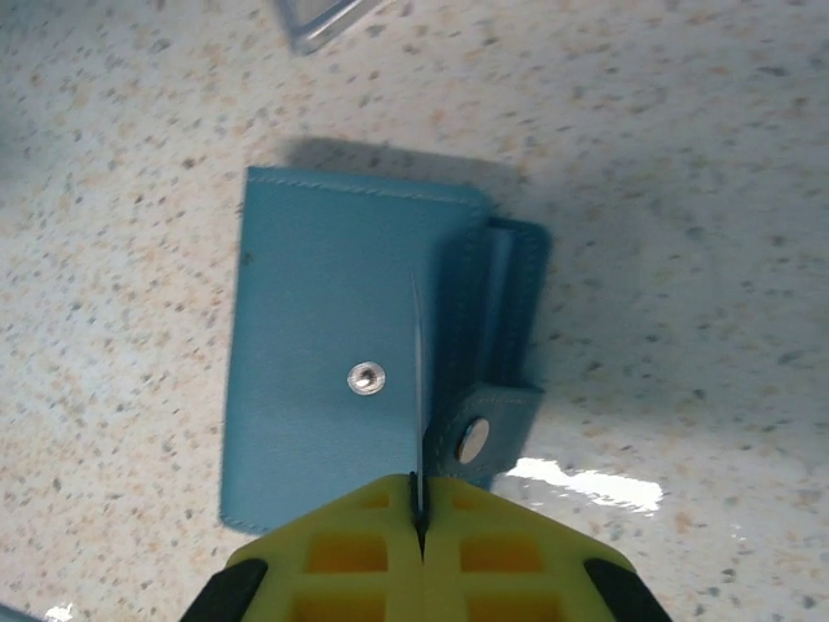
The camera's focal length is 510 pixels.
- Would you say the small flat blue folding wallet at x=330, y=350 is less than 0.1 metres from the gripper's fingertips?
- yes
